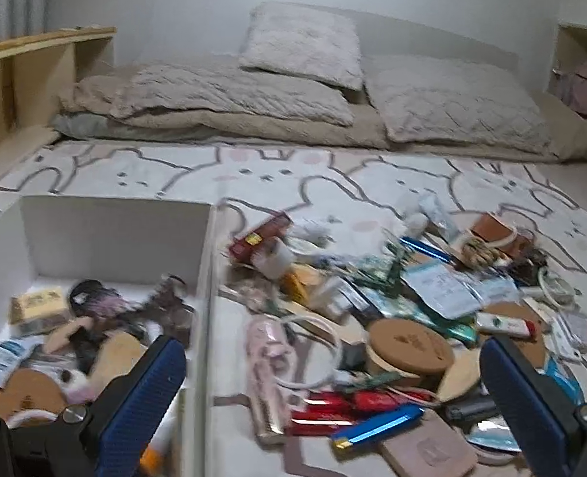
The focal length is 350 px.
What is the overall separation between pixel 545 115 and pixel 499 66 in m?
0.34

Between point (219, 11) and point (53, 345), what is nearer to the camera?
point (53, 345)

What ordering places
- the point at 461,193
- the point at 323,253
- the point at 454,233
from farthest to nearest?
the point at 461,193 → the point at 454,233 → the point at 323,253

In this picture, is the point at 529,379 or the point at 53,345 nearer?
the point at 529,379

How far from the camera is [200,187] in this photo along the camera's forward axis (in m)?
0.67

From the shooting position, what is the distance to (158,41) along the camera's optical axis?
111.4cm

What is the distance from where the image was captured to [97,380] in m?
0.23

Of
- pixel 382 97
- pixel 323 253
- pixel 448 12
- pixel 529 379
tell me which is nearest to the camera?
pixel 529 379

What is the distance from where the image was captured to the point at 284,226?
1.474 feet

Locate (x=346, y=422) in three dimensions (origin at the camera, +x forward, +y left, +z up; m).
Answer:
(0.275, -0.042, -0.160)

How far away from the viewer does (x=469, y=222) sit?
24.56 inches

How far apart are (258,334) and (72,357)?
19.0 cm

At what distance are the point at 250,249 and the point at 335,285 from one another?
113 millimetres

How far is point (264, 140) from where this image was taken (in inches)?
36.11

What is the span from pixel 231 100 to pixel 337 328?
717 millimetres

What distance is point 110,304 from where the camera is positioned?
32.8 cm

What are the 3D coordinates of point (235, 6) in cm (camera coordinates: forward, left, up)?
(107.8, 23.2, 84.0)

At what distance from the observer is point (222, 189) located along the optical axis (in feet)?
2.19

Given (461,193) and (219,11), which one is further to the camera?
(219,11)

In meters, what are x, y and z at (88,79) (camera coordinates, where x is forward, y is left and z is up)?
(0.852, 0.629, 0.468)

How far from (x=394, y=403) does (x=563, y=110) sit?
5.014 feet

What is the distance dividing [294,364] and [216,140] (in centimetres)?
70.3

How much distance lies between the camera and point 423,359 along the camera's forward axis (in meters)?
0.31
